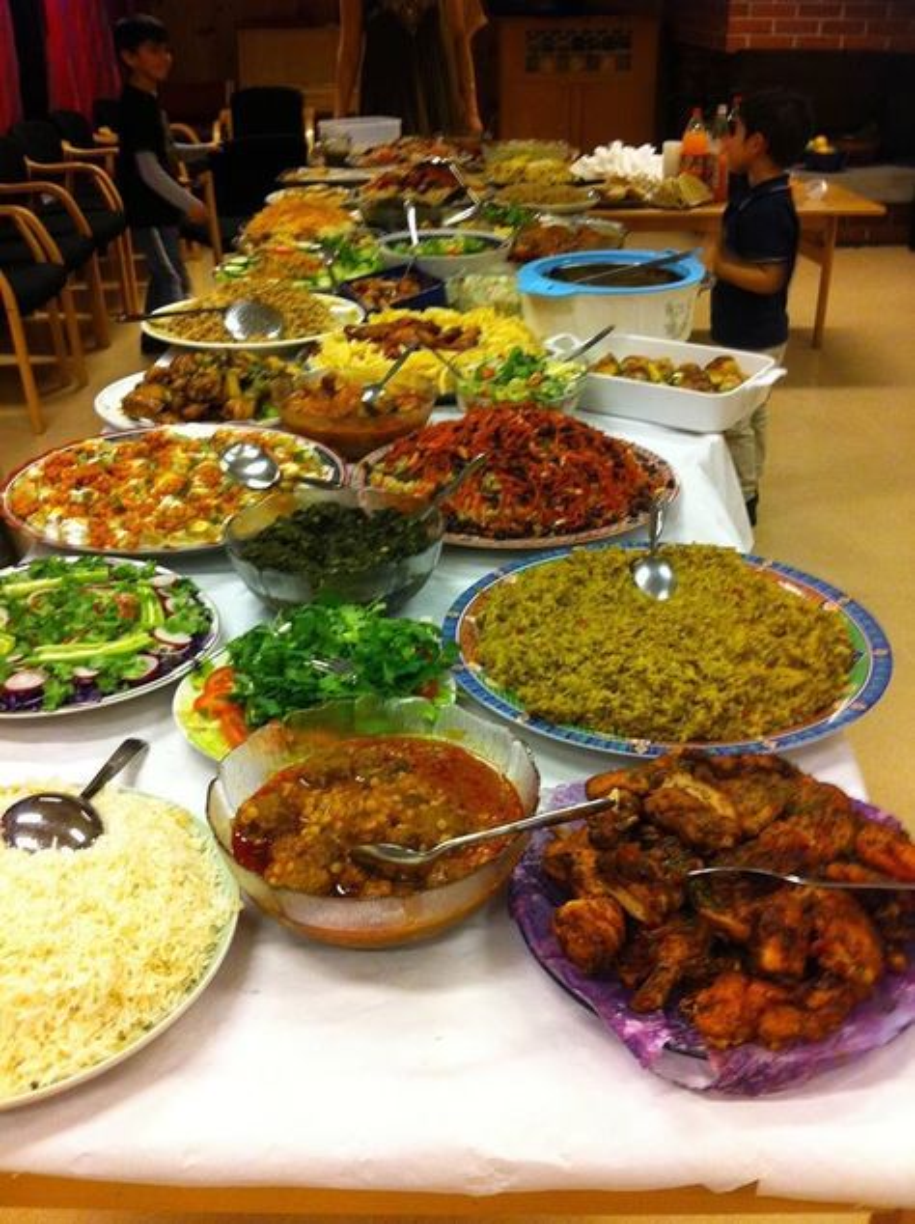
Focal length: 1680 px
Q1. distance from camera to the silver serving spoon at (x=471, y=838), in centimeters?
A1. 121.6

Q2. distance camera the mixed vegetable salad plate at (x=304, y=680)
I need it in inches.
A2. 56.2

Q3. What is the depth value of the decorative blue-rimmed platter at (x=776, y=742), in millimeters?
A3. 1390

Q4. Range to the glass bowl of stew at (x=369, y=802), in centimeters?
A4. 127.5

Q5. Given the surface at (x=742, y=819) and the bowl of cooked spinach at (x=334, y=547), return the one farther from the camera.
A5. bowl of cooked spinach at (x=334, y=547)

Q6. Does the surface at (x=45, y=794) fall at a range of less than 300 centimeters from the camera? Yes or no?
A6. yes

